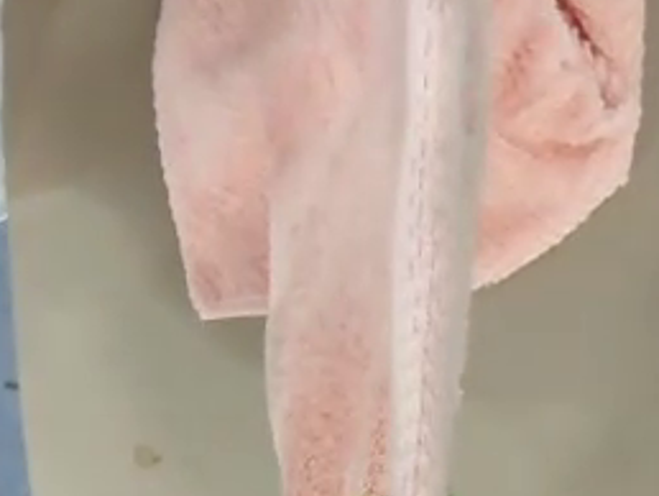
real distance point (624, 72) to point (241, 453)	33.1 cm
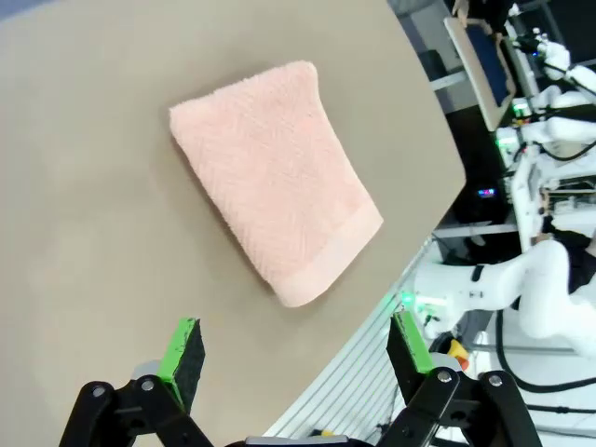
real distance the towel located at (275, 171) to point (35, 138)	25.4 cm
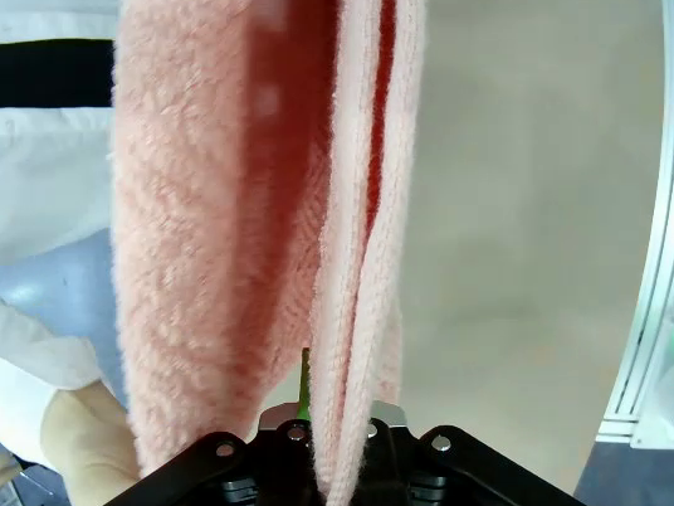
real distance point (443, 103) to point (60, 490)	320.1 cm
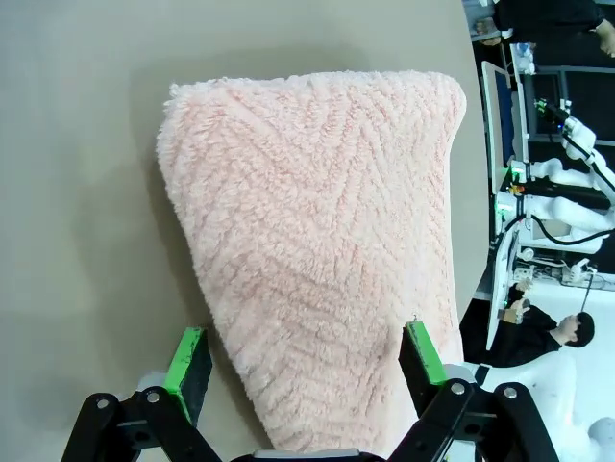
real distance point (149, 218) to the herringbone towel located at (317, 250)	6.7 cm
